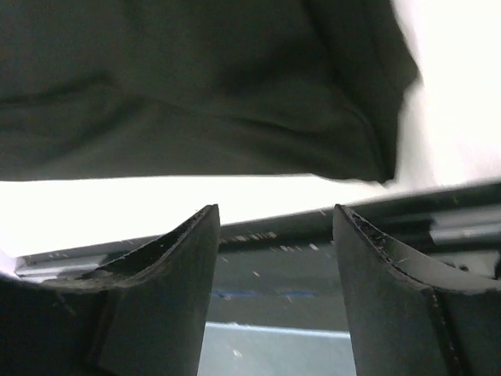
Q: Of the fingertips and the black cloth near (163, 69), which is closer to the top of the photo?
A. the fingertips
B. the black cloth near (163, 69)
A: B. the black cloth near (163, 69)
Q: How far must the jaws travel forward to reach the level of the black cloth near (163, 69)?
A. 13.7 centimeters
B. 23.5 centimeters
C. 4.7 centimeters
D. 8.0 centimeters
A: A. 13.7 centimeters
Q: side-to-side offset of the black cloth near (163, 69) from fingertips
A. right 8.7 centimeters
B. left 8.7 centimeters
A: B. left 8.7 centimeters
